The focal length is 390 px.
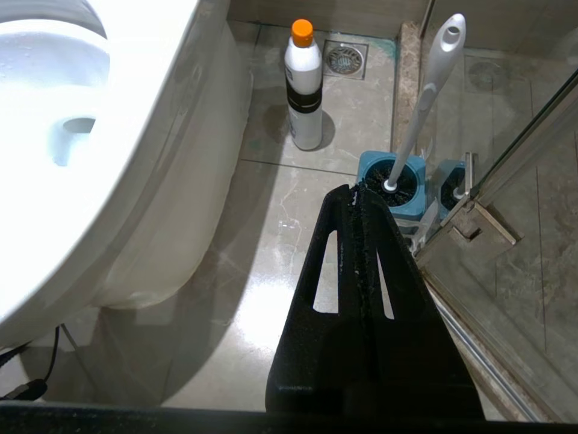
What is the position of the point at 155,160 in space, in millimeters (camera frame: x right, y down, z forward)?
(-131, -56, 390)

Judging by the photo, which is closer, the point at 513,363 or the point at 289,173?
the point at 513,363

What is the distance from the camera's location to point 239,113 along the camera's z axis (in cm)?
79.6

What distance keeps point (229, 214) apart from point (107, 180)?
1.408 ft

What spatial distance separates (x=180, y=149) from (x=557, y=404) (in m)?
0.597

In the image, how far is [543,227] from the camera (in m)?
0.339

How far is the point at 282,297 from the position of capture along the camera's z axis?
2.310 feet

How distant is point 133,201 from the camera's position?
37.7 centimetres

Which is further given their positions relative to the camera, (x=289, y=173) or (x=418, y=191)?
(x=289, y=173)

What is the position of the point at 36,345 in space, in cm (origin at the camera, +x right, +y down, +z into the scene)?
(-44.5, 22.6, 71.0)

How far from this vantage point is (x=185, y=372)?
676 millimetres

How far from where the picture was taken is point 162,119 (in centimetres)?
38.5

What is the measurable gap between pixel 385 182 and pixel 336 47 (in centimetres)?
46.9

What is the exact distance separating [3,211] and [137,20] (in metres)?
0.303

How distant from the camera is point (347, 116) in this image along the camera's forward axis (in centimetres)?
83.6

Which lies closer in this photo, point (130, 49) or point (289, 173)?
point (130, 49)

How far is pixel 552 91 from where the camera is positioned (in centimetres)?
26.1

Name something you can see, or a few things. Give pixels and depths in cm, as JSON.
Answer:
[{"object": "toilet brush", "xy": [428, 96], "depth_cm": 39.3}, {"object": "cleaner", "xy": [303, 84], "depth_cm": 63.1}, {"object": "toilet bowl", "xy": [126, 180], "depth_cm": 35.3}]
